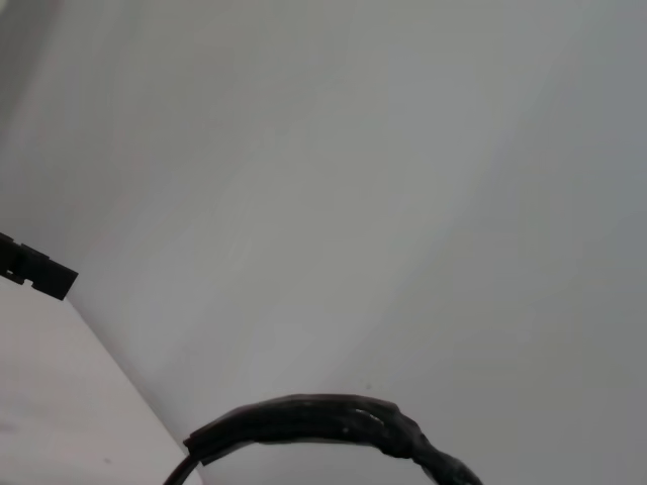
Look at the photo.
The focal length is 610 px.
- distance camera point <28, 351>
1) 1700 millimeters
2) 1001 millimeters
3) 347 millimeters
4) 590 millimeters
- 4
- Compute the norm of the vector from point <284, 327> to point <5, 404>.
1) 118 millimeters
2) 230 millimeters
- 2
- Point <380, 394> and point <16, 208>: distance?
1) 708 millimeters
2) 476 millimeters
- 1
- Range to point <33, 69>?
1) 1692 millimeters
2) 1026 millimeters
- 2
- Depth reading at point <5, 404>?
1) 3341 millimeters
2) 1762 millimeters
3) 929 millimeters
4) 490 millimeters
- 4
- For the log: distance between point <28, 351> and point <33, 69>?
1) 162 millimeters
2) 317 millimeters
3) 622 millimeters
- 3
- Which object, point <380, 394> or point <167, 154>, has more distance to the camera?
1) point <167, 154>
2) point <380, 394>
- 1
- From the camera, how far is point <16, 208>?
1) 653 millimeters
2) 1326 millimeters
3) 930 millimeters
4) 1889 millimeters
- 3
